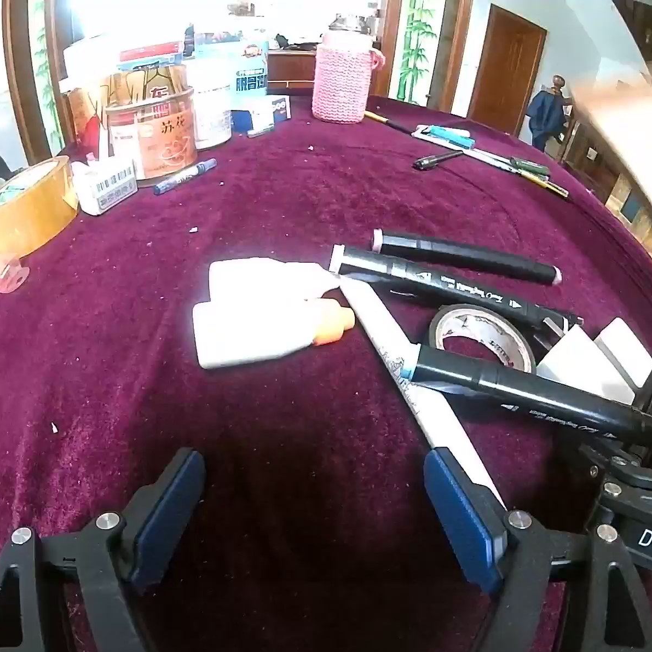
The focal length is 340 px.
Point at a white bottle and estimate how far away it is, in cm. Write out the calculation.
Position in the image: (234, 332)
Opposite edges: (270, 300), (279, 357)
Apparent size = √((279 − 270)² + (357 − 300)²) = 58 px
True size ≈ 2.4 cm
Distance = focal length × true size ÷ apparent size = 340 × 2.4 ÷ 58 = 14.1 cm
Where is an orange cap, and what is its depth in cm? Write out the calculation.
Position in the image: (334, 319)
Opposite edges: (329, 299), (335, 341)
Apparent size = √((335 − 329)² + (341 − 299)²) = 42 px
True size ≈ 1.9 cm
Distance = focal length × true size ÷ apparent size = 340 × 1.9 ÷ 42 = 15.4 cm
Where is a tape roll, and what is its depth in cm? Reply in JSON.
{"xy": [477, 324], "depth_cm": 15.7}
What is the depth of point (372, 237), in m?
0.21
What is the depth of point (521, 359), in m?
0.14
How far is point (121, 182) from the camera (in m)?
0.22
